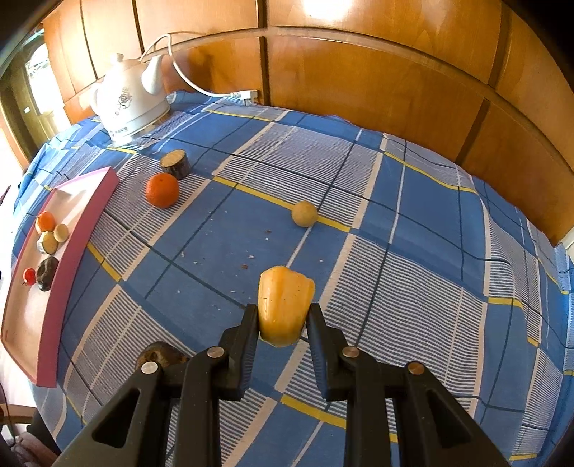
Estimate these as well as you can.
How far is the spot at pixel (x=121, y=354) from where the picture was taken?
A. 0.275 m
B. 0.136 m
B
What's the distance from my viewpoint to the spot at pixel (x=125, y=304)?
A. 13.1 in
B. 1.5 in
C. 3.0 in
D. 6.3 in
D
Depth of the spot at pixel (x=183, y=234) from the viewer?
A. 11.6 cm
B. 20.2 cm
B
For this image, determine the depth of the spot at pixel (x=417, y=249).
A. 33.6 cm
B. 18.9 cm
B
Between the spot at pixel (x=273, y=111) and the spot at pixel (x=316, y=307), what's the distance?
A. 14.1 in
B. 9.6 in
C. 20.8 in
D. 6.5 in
A
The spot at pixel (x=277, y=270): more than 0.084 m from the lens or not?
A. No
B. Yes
B
